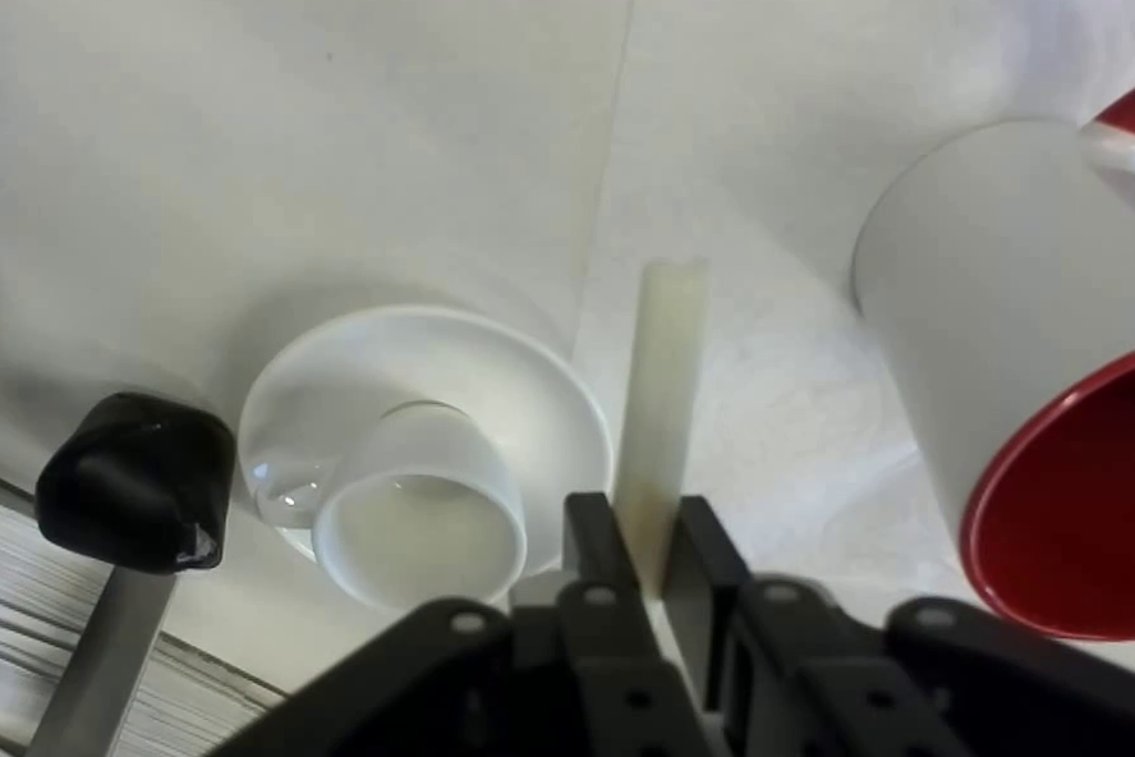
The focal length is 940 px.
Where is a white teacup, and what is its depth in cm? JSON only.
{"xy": [408, 509], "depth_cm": 27.7}
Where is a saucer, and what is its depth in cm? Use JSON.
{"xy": [396, 356], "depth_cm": 28.7}
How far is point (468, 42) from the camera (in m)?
0.241
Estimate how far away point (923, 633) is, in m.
0.117
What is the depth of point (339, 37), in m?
0.242
